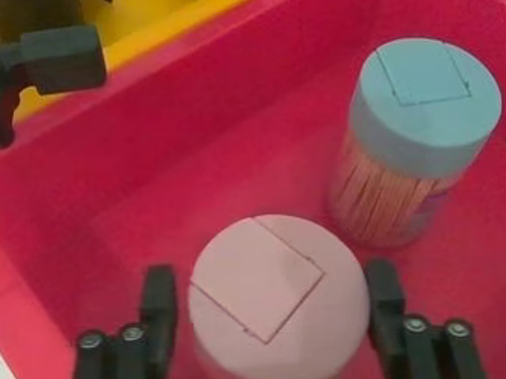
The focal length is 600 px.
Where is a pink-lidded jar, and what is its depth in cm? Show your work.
Location: (281, 304)
Edge pixels: (188, 303), (367, 303)
Size in the image = 367 - 188 = 179 px
Physical size: about 4.3 cm
Depth = focal length * physical size / size in the image = 600 * 4.3 / 179 = 14.4 cm
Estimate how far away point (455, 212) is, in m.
0.263
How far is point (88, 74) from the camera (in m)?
0.148
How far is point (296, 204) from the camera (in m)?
0.263
